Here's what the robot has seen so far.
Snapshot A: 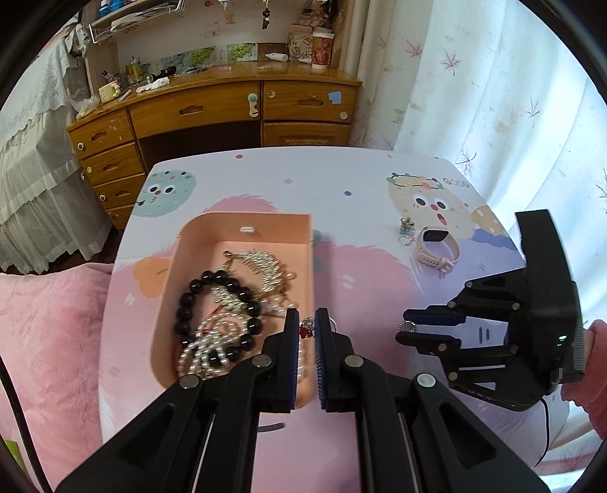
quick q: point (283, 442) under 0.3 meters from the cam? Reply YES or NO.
YES
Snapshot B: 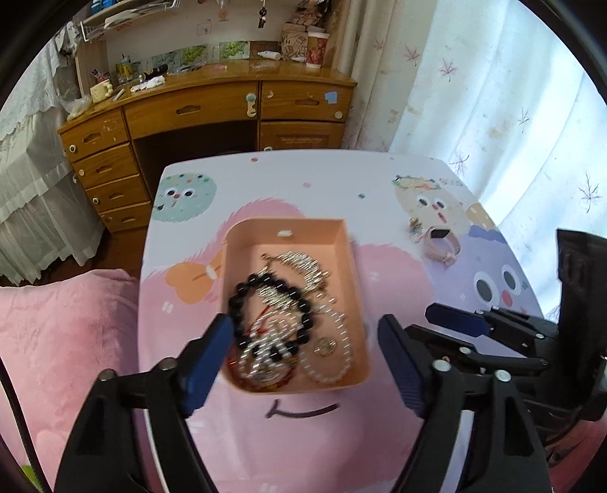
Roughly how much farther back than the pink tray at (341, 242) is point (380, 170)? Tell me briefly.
Depth-wise, point (380, 170) exceeds the pink tray at (341, 242) by 0.156 meters.
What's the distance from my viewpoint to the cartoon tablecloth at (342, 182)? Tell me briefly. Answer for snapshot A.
In camera coordinates, the cartoon tablecloth at (342, 182) has a depth of 0.350 meters.
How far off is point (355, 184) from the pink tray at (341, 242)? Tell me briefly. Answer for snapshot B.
A straight line from the pink tray at (341, 242) to point (355, 184) would be 0.168 meters long.
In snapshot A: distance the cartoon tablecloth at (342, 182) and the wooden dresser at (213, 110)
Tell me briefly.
Straight-line distance, the cartoon tablecloth at (342, 182) to the wooden dresser at (213, 110): 0.611 meters.
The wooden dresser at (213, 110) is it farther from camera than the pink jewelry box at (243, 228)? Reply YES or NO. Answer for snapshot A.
YES
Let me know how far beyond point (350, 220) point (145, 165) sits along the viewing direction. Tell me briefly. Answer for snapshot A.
Along the optical axis, point (145, 165) is offset behind point (350, 220) by 0.445 meters.
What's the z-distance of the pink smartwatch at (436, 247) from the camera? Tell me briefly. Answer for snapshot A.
The range from the camera to the pink smartwatch at (436, 247) is 0.289 meters.
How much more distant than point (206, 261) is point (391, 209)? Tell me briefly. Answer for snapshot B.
Measured from the camera, point (391, 209) sits behind point (206, 261) by 0.092 meters.
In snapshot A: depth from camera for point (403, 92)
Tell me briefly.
Point (403, 92) has a depth from the camera of 0.452 meters.
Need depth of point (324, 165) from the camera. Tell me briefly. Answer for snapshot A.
From where the picture was taken, point (324, 165) is about 0.376 meters away.
